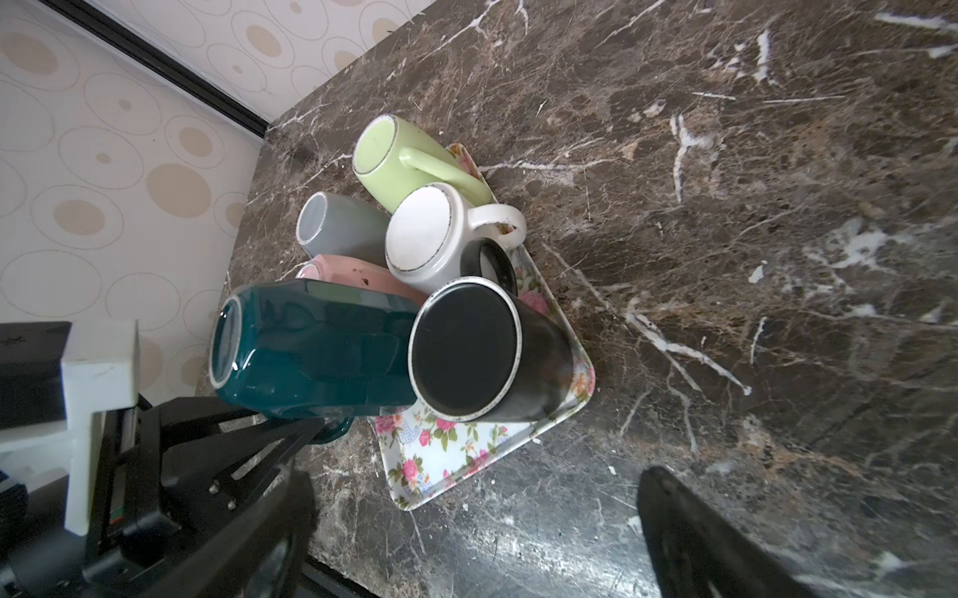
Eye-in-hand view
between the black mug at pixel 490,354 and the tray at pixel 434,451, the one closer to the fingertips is the black mug.
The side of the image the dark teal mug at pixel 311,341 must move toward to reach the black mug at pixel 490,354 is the right.
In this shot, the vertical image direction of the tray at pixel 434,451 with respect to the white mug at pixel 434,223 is down.
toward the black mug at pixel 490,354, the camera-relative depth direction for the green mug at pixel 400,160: closer
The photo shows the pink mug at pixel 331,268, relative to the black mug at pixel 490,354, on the left.
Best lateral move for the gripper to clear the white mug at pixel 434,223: right.
